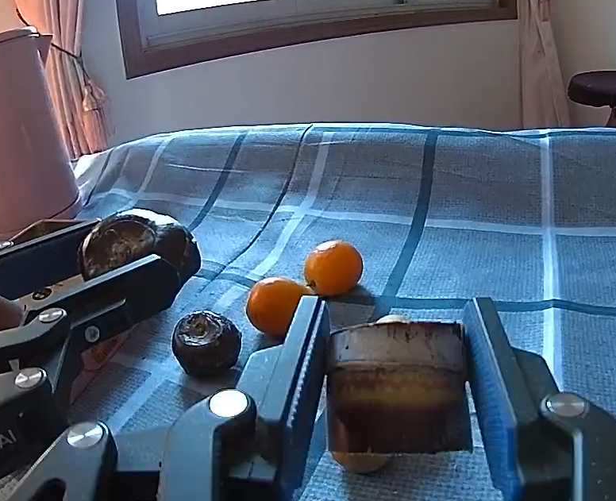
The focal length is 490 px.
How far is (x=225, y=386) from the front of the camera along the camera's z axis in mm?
261

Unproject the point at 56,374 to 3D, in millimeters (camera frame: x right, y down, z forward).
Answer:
(-64, 32, 109)

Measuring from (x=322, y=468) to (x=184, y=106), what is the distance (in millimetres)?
1272

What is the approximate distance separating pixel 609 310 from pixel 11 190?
0.579 meters

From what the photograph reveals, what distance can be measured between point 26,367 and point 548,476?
0.122 m

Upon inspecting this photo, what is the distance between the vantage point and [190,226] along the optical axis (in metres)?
0.457

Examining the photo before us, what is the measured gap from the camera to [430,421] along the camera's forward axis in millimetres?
100

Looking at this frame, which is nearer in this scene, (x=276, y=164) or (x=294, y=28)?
(x=276, y=164)

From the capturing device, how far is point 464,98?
1.992 metres

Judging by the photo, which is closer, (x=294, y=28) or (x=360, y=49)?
(x=294, y=28)

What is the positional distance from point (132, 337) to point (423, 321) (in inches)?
10.02

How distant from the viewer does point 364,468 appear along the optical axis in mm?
192

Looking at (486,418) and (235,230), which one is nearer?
(486,418)

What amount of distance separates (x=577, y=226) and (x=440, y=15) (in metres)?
1.738

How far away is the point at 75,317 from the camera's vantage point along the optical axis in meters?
0.132

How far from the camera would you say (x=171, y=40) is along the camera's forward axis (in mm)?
1268

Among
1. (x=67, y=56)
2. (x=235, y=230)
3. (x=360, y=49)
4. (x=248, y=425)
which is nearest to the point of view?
(x=248, y=425)

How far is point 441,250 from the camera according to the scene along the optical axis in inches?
13.83

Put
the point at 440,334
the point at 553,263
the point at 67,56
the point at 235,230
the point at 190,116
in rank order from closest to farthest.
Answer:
the point at 440,334
the point at 553,263
the point at 235,230
the point at 67,56
the point at 190,116

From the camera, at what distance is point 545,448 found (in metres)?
0.070

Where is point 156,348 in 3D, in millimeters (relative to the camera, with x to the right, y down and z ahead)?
(-98, 64, 299)

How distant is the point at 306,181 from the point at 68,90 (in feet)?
2.872

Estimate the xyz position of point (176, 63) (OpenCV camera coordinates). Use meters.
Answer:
(-0.384, -0.505, 1.264)
